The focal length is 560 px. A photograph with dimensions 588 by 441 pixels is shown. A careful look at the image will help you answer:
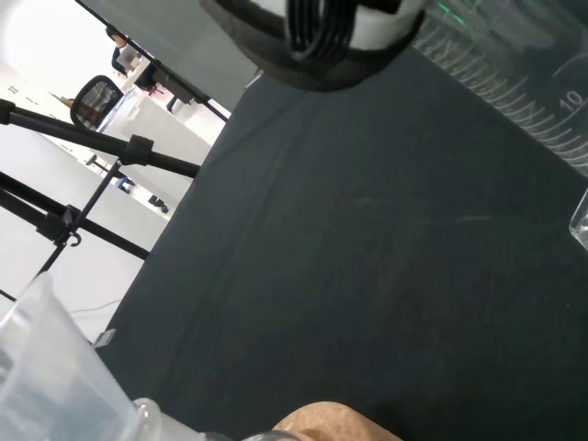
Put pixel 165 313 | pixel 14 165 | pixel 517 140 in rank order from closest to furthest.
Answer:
pixel 517 140
pixel 165 313
pixel 14 165

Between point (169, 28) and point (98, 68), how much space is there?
157.21 inches

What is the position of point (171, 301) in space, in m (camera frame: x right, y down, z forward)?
(-0.112, 0.072, 0.503)

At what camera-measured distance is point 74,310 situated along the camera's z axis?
6.557 ft

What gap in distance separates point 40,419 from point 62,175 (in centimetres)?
255.6

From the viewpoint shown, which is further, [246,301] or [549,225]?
[246,301]

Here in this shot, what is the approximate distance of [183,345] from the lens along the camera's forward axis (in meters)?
0.42

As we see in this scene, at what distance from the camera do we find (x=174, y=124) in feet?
9.11

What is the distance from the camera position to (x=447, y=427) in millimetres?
191

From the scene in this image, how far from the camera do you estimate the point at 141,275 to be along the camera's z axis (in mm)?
644

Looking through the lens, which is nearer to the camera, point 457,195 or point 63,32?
point 457,195

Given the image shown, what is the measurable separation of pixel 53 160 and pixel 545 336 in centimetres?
259.0

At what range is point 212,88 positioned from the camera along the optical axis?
85.93 inches

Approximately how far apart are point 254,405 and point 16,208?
27.02 inches

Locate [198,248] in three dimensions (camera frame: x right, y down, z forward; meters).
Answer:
(-0.093, 0.026, 0.535)

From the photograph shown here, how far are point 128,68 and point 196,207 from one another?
546.0cm

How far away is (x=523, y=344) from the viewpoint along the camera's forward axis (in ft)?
0.61

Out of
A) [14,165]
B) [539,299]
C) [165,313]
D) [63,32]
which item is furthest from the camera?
[63,32]

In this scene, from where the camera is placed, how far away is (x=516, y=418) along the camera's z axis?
0.569 feet

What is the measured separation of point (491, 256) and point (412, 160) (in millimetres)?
107

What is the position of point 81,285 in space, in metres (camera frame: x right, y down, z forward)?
(-0.780, 0.232, 2.050)

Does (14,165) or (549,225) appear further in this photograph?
(14,165)

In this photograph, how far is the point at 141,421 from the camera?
0.15 m
